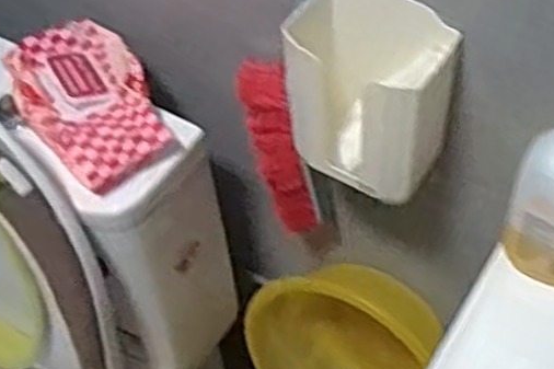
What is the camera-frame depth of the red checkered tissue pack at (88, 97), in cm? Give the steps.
Edges: (41, 31), (136, 174)
Actual span parallel to the image plane: about 18.0 cm
Span in pixels = sqrt((136 - 41)^2 + (174 - 31)^2) = 172 px
Focal length: about 840 px
Depth = focal length * actual span / span in pixels = 840 * 18.0 / 172 = 87.9 cm
